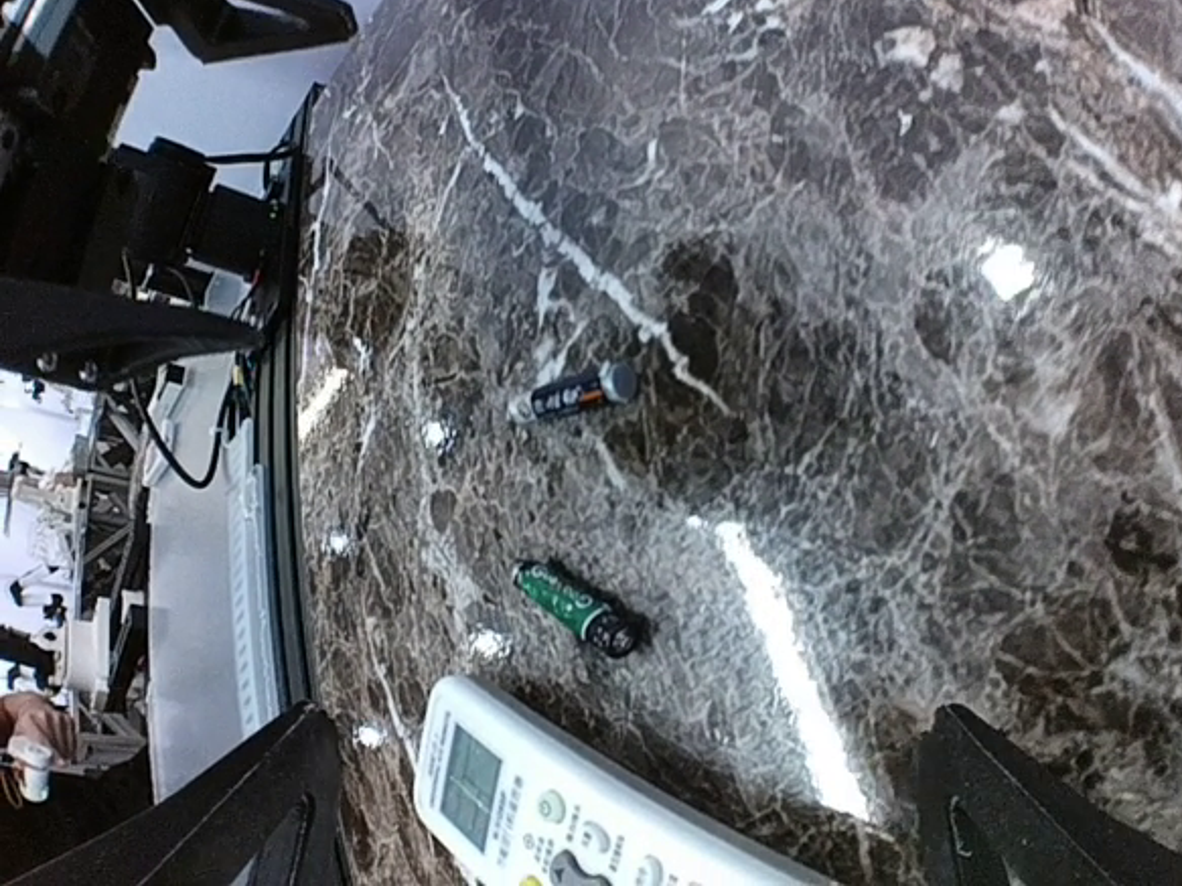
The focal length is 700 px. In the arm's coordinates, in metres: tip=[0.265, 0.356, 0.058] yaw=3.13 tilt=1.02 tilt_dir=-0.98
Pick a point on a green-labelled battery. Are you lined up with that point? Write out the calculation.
Green-labelled battery: at (597, 621)
Where the gripper would land, going straight down: (795, 716)
Gap right in the image ≈ -0.047 m
Gap up in the image ≈ 0.021 m
Image right, in the arm's axes = (cos(yaw), sin(yaw)) = (cos(3.13), sin(3.13)) = (-1.000, 0.012)
Image up, in the arm's axes = (-sin(yaw), cos(yaw)) = (-0.012, -1.000)
Move = gap right × image right + gap up × image up = -0.047 × (-1.000, 0.012) + 0.021 × (-0.012, -1.000) = (0.047, -0.022) m
New position = tip + move = (0.265, 0.356) + (0.047, -0.022) = (0.312, 0.334) m
Length of the move = √(0.047² + (-0.022)²) = 0.052 m
Lined up (within 0.02 m)? 0.052 ≥ 0.02, so no
